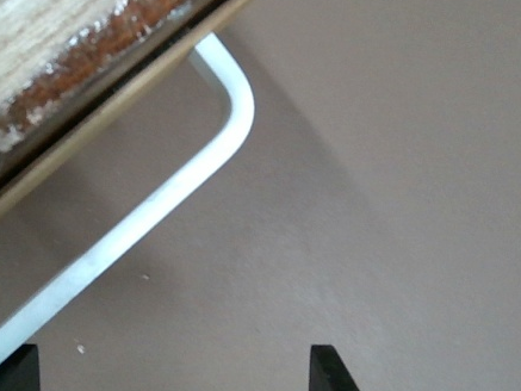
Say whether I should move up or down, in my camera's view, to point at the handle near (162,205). Up.
